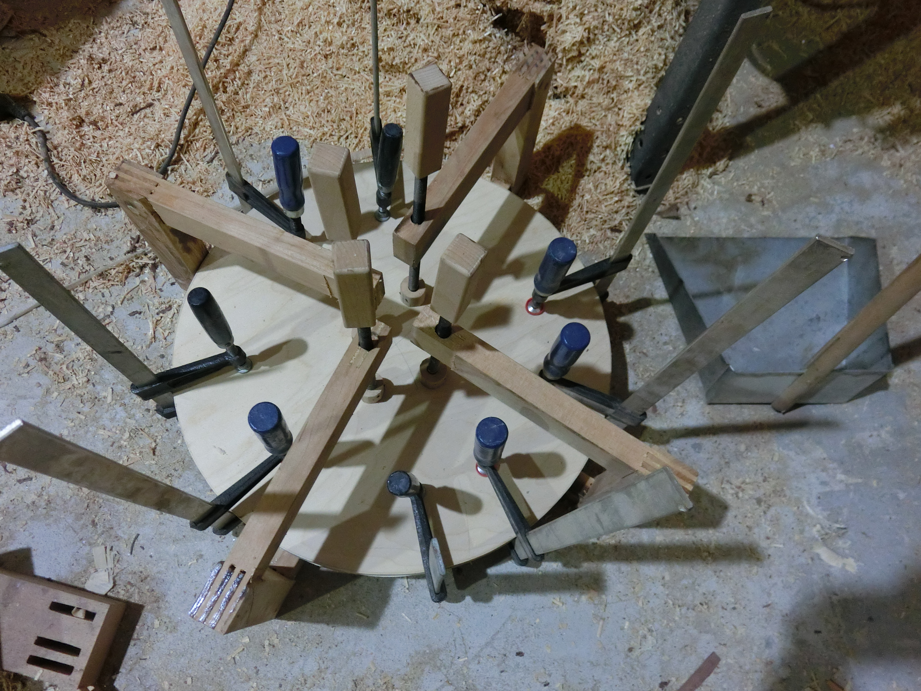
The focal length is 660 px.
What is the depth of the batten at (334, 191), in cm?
60.7
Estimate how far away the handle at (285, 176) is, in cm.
85.9
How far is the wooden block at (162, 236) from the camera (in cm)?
90.4
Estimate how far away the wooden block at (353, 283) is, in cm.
57.6
